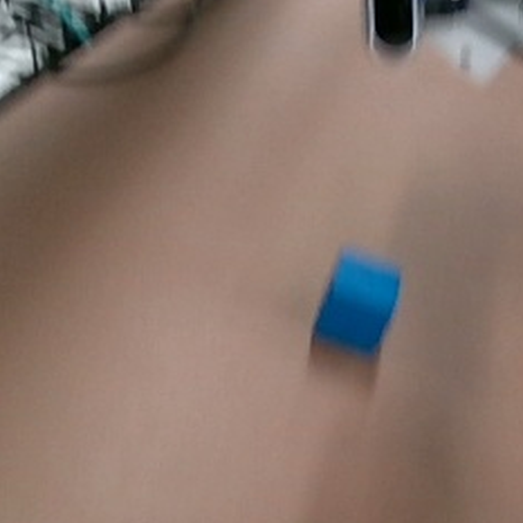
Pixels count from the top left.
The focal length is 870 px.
In the real world, how long is the blue block at 364,290?
0.070 meters
Would you mind estimating how wide the blue block at 364,290 is?
0.049 meters
I want to know how far the blue block at 364,290 is from the camera.
0.625 meters
